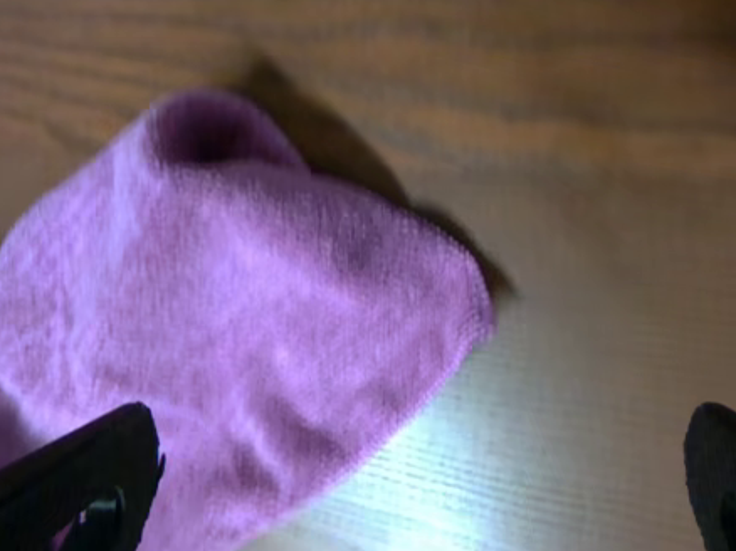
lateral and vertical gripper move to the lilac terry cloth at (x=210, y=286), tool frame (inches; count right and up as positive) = [-3.1, -1.1]
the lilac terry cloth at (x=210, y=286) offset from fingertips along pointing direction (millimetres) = 110
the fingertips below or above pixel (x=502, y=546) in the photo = above
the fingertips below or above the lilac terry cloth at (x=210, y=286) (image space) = below
